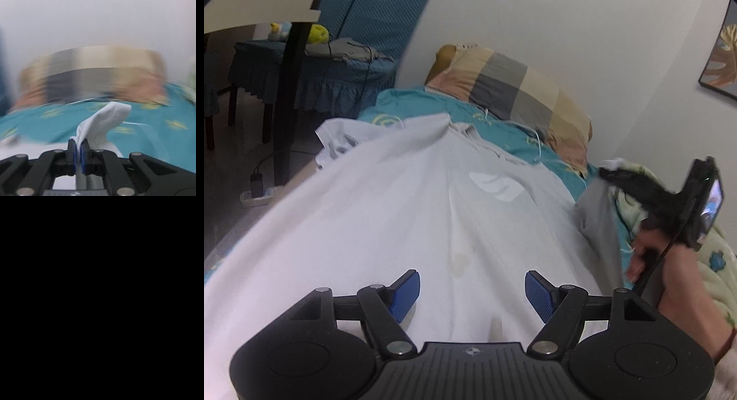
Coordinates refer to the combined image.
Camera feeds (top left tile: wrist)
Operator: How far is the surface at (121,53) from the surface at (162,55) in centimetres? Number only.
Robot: 37.5
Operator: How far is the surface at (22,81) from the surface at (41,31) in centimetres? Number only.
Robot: 37.4
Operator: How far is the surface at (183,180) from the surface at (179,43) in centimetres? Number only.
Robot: 126.2
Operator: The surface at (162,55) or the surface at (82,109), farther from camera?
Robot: surface at (162,55)
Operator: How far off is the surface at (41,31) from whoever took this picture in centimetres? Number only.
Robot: 110.2
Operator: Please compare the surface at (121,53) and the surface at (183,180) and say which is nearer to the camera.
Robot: surface at (183,180)
